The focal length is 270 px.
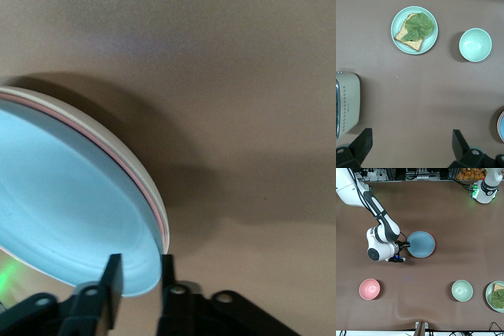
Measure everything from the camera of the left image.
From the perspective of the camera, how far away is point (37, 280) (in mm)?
409

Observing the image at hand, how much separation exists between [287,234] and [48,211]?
0.20 meters

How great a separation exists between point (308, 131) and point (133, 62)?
9.8 centimetres

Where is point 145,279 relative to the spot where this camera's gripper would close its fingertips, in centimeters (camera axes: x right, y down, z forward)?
(-0.2, 2.6, 4.7)

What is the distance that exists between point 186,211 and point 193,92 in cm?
9.6

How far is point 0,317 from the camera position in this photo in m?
0.10

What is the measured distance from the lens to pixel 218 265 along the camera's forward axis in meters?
0.24

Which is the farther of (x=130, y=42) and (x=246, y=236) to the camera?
(x=246, y=236)

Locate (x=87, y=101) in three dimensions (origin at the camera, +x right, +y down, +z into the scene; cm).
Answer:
(-5.2, -4.2, 17.2)

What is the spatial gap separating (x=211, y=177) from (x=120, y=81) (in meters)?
0.08

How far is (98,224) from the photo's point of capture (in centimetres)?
22.6

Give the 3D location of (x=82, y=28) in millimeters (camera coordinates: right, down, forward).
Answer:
(-46, -74, 143)

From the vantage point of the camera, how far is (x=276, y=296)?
238 millimetres

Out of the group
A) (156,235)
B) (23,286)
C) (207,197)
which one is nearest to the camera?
(156,235)

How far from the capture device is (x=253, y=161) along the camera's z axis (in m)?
0.16

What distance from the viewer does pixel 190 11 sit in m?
0.12

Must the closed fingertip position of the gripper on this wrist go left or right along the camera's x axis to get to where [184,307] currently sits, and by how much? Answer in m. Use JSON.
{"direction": "right", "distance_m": 0.022}

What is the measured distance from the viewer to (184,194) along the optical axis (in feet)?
0.64

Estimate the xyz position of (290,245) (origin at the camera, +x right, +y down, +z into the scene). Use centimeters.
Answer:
(8.7, 5.5, 19.4)

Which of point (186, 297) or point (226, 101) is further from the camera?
point (226, 101)

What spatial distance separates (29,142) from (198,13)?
14.2cm

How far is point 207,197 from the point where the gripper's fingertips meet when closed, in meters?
0.07

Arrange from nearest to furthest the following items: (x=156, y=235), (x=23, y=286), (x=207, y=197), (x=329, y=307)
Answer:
(x=156, y=235) < (x=207, y=197) < (x=329, y=307) < (x=23, y=286)

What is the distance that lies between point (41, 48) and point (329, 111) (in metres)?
0.16

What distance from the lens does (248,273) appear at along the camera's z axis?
0.756ft

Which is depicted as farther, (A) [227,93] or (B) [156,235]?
(B) [156,235]

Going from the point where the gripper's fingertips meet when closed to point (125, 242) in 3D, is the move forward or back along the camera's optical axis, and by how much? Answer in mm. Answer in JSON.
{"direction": "forward", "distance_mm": 62}
